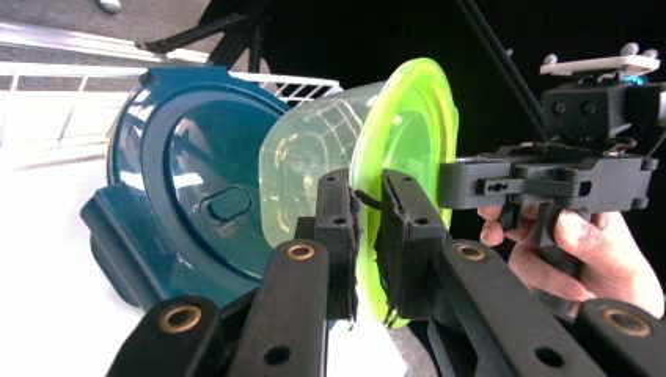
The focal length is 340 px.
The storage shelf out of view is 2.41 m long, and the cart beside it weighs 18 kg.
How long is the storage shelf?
2.41 m

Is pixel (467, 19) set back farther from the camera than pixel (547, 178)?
yes

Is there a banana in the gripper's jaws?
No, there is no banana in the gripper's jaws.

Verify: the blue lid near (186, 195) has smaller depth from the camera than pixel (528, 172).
yes

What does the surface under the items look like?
It is a plain, bright white surface.

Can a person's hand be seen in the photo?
Yes, a hand is visible at the right side.

